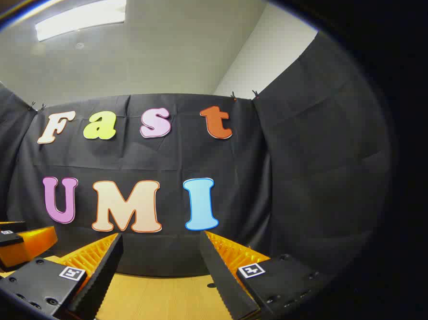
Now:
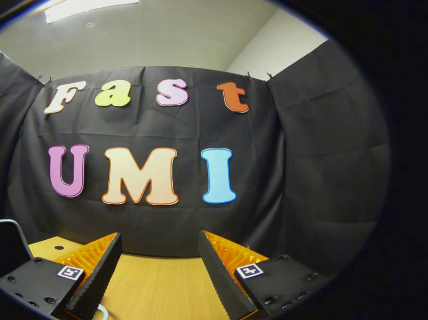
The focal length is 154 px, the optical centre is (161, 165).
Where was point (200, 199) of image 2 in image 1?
[183, 226]
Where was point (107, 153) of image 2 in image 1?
[95, 185]
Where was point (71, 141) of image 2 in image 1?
[62, 173]
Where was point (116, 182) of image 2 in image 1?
[104, 212]
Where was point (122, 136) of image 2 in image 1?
[108, 169]
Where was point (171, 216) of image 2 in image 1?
[156, 243]
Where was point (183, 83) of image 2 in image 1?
[166, 113]
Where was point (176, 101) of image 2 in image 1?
[159, 132]
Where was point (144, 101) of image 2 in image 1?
[129, 133]
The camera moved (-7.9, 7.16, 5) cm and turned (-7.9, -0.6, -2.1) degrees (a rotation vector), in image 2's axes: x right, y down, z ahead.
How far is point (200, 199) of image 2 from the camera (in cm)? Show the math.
Match in image 1: (183, 226)
Lens distortion: too large to triangulate
Estimated depth ≈ 68.8 cm
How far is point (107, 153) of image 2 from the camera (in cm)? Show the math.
Match in image 1: (95, 185)
Lens distortion: too large to triangulate
Estimated depth ≈ 72.4 cm
